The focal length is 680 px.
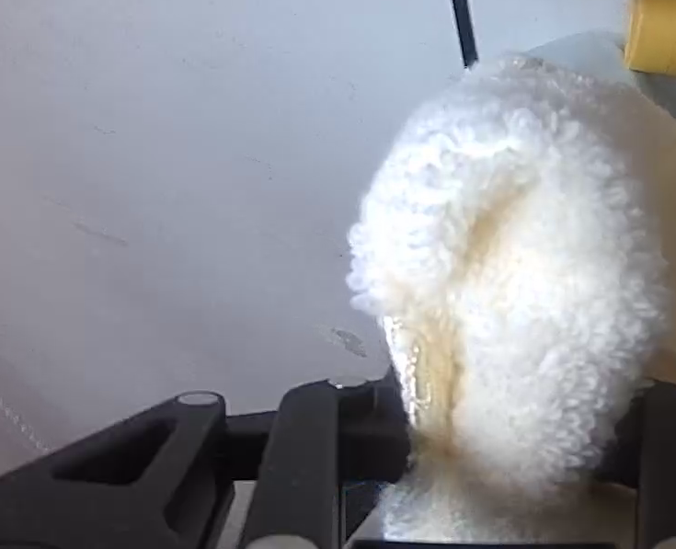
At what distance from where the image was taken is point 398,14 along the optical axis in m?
0.610

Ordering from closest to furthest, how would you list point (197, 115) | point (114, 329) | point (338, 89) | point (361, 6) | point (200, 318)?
point (361, 6), point (338, 89), point (197, 115), point (200, 318), point (114, 329)

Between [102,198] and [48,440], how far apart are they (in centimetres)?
140.6

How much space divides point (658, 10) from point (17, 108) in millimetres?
858

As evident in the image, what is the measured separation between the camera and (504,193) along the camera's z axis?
9.9cm

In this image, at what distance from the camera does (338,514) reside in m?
0.070

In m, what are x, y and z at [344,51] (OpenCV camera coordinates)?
(0.002, -0.222, 0.665)

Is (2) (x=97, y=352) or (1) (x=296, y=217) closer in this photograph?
(1) (x=296, y=217)

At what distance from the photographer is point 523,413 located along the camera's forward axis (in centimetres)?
9.0

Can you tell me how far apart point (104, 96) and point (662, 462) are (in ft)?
2.860

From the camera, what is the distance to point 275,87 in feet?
2.401

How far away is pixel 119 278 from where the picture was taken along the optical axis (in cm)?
116.0

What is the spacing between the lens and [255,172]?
847 mm

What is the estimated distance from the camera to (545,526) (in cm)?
9.2

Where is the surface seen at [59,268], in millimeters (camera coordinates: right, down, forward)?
(-525, 1, 1211)

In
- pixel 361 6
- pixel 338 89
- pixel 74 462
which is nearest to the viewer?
pixel 74 462

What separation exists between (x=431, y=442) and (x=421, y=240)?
0.100 feet

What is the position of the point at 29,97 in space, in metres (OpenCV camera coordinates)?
(-0.448, -0.232, 0.884)

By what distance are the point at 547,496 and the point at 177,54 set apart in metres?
0.740

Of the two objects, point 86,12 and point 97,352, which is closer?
point 86,12

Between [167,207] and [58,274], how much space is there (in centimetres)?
40.3

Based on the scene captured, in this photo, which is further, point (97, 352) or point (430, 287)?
point (97, 352)

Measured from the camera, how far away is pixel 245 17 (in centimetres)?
67.2
